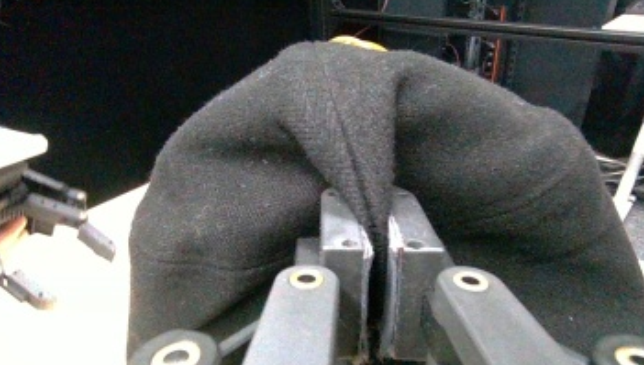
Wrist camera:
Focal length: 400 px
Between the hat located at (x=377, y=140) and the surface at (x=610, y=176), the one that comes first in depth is the hat located at (x=377, y=140).
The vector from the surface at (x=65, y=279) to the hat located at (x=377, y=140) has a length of 0.54 m.
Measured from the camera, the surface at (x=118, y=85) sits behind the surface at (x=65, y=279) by 0.70 m.
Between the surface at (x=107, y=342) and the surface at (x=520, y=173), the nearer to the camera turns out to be the surface at (x=520, y=173).
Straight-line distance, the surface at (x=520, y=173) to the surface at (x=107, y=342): 0.45 m.
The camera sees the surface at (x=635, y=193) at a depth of 1.65 m.
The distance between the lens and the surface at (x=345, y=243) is 0.08 m.
